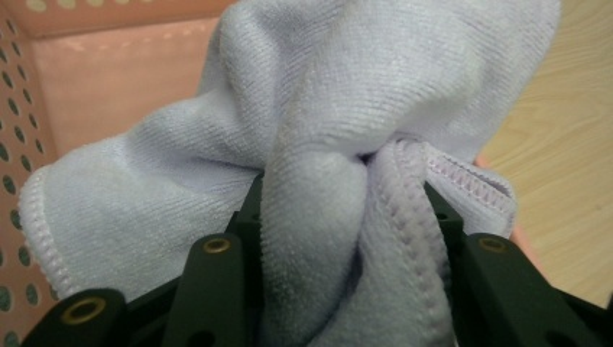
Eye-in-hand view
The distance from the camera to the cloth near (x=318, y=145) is 7 centimetres.
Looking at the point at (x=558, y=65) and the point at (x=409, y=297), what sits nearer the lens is the point at (x=409, y=297).
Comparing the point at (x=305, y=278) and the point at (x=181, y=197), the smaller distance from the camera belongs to the point at (x=305, y=278).
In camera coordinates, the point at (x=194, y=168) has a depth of 10 centimetres.
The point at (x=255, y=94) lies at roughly 9 centimetres from the camera.
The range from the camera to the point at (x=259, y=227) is 8 centimetres.
